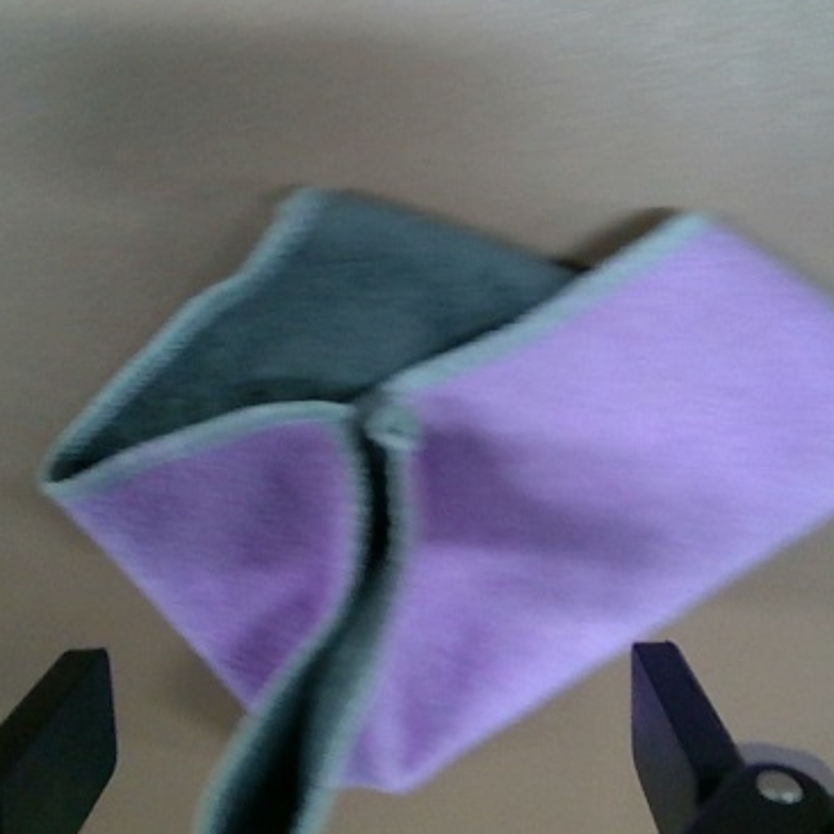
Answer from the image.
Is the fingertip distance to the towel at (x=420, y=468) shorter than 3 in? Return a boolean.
true

